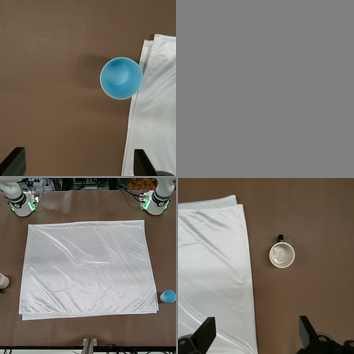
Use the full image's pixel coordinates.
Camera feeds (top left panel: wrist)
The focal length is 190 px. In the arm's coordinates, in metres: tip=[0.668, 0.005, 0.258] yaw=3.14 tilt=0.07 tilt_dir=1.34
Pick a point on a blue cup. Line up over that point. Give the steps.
Blue cup: pixel (121, 77)
Where the gripper would land: (89, 96)
Gap right in the image ≈ 0.073 m
Gap up in the image ≈ 0.042 m
Image right, in the arm's axes = (cos(yaw), sin(yaw)) = (cos(3.14), sin(3.14)) = (-1.000, 0.002)
Image up, in the arm's axes = (-sin(yaw), cos(yaw)) = (-0.002, -1.000)
Move = gap right × image right + gap up × image up = 0.073 × (-1.000, 0.002) + 0.042 × (-0.002, -1.000) = (-0.073, -0.042) m
Goal = tip + move = (0.668, 0.005) + (-0.073, -0.042) = (0.595, -0.037) m
Length of the move = √((-0.073)² + (-0.042)²) = 0.084 m
Lined up already (within 0.02 m)? 0.084 ≥ 0.02, so no
